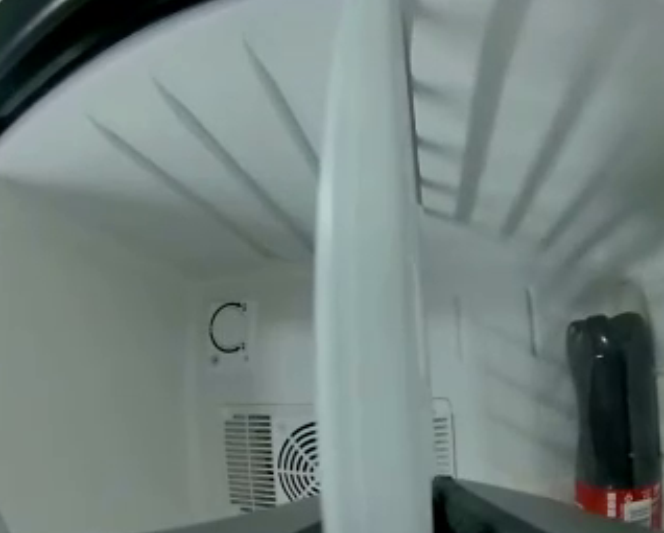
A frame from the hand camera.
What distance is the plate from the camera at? No plate visible
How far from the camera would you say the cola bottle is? 126 mm
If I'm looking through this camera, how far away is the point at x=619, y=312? 163 mm
